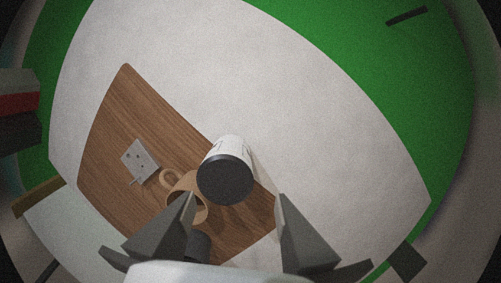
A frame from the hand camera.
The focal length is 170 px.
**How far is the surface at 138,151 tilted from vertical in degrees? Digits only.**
90

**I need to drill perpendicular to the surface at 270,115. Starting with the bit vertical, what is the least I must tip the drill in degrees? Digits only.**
0

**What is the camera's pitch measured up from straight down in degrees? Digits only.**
13

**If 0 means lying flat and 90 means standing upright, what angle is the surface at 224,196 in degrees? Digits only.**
0

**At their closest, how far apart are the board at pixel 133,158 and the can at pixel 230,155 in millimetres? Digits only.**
112

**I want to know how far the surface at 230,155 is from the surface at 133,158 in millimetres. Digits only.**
240

